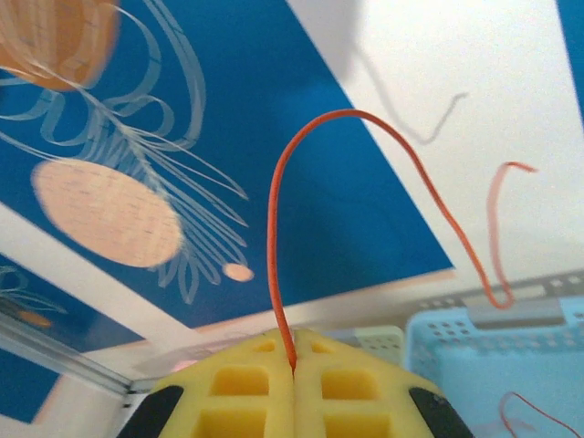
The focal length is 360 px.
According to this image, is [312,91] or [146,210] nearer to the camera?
[312,91]

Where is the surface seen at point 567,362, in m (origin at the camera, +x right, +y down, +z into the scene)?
(0.276, 0.143, 0.354)

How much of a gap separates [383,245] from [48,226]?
1.313ft

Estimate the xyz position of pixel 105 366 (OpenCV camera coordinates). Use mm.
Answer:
(-421, 336, 810)

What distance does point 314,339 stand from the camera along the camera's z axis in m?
0.084

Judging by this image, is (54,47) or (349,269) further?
(349,269)

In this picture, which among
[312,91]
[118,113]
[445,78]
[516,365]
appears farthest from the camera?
[516,365]

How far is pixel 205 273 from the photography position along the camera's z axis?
452mm

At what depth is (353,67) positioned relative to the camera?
0.238 metres

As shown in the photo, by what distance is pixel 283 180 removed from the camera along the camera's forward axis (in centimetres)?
31.9

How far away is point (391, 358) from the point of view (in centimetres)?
44.7

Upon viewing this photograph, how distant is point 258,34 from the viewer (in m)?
0.233

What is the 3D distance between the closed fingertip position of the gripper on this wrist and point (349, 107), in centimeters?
20.5

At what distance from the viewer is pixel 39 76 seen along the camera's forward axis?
284 millimetres

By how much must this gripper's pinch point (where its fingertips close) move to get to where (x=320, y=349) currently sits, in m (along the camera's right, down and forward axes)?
(0.005, -0.004, -0.014)

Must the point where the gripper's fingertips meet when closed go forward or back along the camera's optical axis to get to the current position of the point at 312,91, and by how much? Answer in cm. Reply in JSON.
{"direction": "forward", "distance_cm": 16.1}

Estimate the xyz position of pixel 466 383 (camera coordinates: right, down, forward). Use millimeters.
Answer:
(197, 184, 397)

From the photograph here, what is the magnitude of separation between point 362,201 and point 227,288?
9.21 inches

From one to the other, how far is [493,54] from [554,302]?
24.3 cm

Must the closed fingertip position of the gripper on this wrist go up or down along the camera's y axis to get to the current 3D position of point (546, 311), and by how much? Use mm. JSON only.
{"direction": "down", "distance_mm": 53}

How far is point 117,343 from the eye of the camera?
69.0 centimetres

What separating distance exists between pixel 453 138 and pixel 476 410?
0.969 feet

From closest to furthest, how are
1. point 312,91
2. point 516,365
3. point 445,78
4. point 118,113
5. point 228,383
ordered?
point 228,383, point 445,78, point 312,91, point 118,113, point 516,365

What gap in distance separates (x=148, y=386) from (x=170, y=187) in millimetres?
631

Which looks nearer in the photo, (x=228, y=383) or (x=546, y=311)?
(x=228, y=383)

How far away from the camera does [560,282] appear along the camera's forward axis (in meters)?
0.350

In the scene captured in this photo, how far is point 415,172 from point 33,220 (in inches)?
17.43
